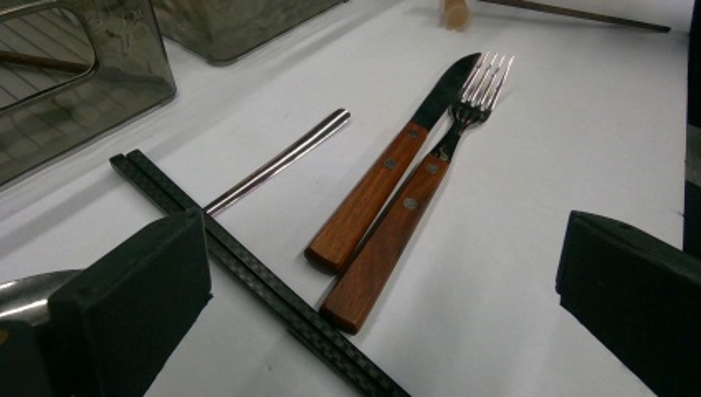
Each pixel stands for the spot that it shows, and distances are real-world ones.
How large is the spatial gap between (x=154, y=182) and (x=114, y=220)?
2.2cm

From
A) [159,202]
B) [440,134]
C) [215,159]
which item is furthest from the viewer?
[440,134]

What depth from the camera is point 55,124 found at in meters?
0.153

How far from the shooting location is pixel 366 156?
0.619ft

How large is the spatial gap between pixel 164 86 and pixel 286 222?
0.340 ft

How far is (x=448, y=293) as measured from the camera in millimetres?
146

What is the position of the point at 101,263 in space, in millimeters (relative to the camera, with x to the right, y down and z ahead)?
(-42, 11, 60)

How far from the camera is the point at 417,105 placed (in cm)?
22.2

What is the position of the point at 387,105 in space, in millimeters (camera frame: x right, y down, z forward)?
(23, -57, 218)

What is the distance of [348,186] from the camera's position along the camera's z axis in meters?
0.175

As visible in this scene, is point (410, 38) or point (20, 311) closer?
point (20, 311)

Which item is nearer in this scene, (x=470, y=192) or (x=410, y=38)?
(x=470, y=192)

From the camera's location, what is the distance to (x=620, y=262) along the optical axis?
6.8 centimetres

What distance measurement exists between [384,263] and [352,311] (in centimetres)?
2.3

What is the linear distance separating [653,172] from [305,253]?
212mm

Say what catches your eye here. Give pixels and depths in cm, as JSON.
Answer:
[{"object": "fork", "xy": [414, 199], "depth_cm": 16.2}, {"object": "knife", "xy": [389, 169], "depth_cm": 17.1}, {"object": "metal handle", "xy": [281, 162], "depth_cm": 17.9}, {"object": "black stick", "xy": [255, 277], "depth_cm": 13.7}]

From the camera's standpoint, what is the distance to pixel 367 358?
0.123 m

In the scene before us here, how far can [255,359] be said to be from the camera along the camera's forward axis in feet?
0.400
